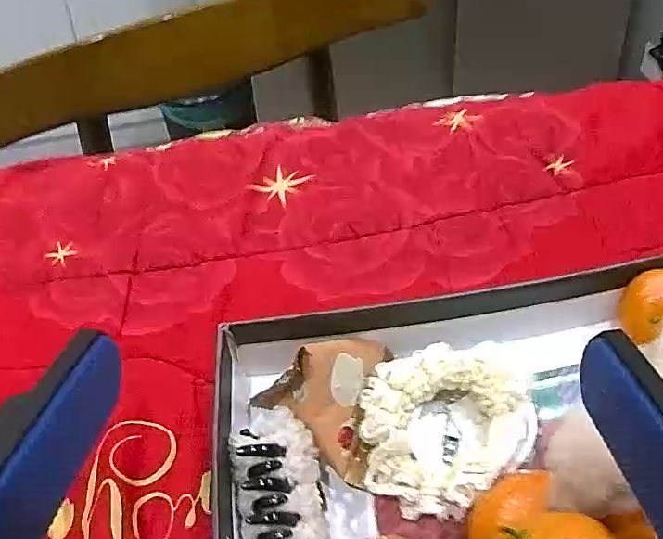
3D distance between the spot at x=470, y=7 and the spot at x=135, y=126 - 37.0 inches
3D distance between the spot at x=29, y=509 and the spot at x=497, y=332 - 7.5 inches
3D distance between the spot at x=42, y=33 and the spot at x=232, y=282 - 56.0 inches
farther from lens, the spot at x=470, y=7 or the spot at x=135, y=126 - the spot at x=135, y=126
the spot at x=497, y=332 depth estimate - 9.0 inches
the spot at x=29, y=509 depth (from camera) - 3.0 inches
larger camera distance the spot at x=42, y=33 or the spot at x=232, y=282 - the spot at x=42, y=33
the spot at x=386, y=169 camera range - 13.0 inches
